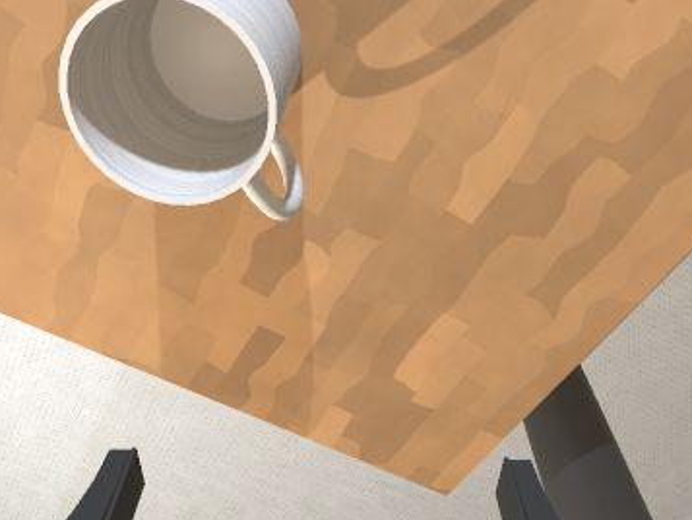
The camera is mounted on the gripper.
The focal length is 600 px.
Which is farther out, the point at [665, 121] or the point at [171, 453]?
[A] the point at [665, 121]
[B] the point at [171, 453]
[B]

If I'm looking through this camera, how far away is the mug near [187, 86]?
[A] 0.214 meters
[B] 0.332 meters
[B]

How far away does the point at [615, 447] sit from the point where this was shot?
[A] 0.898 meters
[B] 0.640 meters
[B]

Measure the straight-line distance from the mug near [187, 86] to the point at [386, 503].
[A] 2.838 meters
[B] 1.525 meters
[B]

